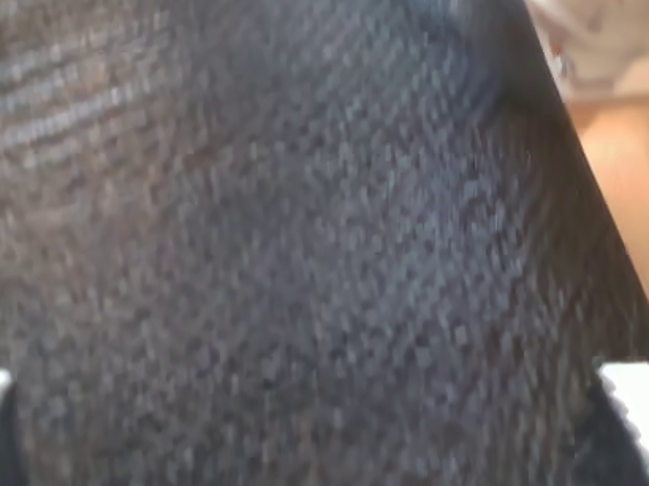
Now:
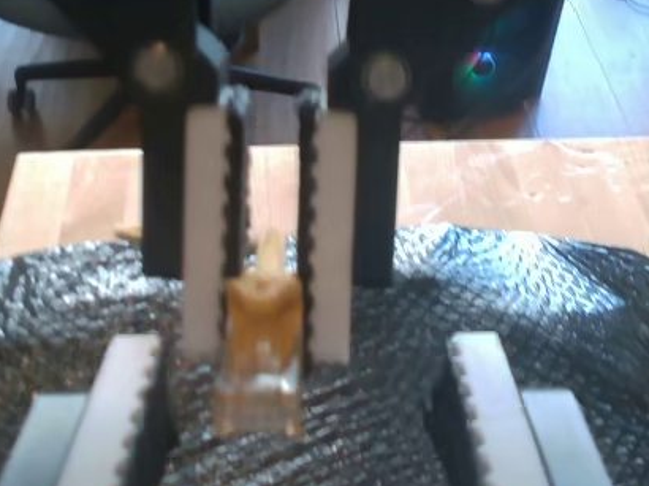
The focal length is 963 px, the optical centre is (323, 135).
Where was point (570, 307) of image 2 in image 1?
out of view
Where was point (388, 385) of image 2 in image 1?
[210, 21]
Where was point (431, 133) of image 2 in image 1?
out of view
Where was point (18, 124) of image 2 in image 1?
out of view
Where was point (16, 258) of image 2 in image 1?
out of view
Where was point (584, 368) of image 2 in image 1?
out of view
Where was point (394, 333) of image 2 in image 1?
out of view
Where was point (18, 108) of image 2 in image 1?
out of view
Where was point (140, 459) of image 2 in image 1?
on the gripper
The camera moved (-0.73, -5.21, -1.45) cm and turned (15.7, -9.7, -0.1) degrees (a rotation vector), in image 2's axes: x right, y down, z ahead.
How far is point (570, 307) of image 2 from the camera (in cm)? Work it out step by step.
In image 1: out of view, so can't triangulate
Depth by eye ≈ 54.1 cm
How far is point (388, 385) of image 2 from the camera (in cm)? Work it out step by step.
In image 1: (210, 21)
Lens distortion: small
With the camera's turn undone = (210, 21) rotated by (-15.7, 9.7, 0.1) degrees = (374, 287)
Parallax in y = 287 - 385 = -98 px
Pixels from centre = 287 - 135 = 152 px
Depth = (focal length * move down - pixels from centre * move ahead) / parallax = (963 * (-5.21) - 152 * (-1.45)) / (-98) = (-5017.23 - (-220.4)) / (-98) = -4796.83 / (-98) = 48.9 cm
